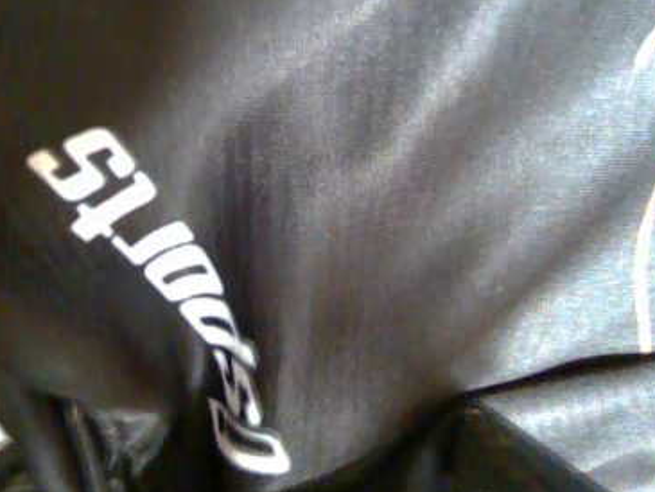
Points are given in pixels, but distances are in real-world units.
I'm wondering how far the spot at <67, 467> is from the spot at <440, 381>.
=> 55 mm
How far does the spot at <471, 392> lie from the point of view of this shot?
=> 93 mm
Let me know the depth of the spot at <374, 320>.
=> 81 mm
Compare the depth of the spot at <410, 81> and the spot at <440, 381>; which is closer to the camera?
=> The spot at <410, 81>
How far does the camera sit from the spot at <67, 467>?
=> 79 mm
